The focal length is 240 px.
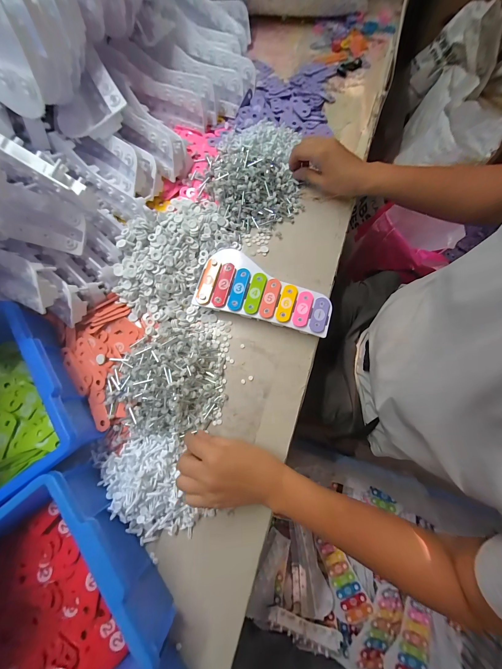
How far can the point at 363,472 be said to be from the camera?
0.652 metres

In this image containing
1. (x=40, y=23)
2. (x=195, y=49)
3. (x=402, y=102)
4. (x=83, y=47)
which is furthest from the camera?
(x=402, y=102)

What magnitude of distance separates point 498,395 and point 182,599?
0.457 meters

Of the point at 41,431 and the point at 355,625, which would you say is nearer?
the point at 41,431

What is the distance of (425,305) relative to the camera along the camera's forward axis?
0.342m

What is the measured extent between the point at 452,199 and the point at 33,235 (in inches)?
26.73

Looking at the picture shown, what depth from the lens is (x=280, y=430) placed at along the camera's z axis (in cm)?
37.5

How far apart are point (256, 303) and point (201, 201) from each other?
24.4 centimetres

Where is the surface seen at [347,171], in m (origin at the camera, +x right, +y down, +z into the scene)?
(0.165, -0.279, 0.410)

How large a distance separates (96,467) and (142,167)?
51.4 centimetres

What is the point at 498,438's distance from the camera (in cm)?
22.3

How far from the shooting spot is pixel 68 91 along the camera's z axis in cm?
36.5

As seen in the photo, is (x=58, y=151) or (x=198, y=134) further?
(x=198, y=134)

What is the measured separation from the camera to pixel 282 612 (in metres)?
0.691

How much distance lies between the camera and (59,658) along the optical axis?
29.5 cm

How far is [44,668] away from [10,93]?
742 millimetres

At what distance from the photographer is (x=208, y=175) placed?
1.530ft

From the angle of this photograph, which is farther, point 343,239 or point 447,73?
point 447,73

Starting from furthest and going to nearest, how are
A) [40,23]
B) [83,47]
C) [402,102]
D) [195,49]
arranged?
[402,102] > [195,49] > [83,47] > [40,23]

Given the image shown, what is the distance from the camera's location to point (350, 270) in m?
0.777

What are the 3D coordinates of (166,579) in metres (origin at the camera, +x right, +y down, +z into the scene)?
(-0.119, 0.345, 0.337)

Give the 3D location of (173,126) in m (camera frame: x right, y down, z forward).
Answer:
(-0.170, -0.454, 0.522)

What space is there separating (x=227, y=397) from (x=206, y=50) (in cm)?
72.8
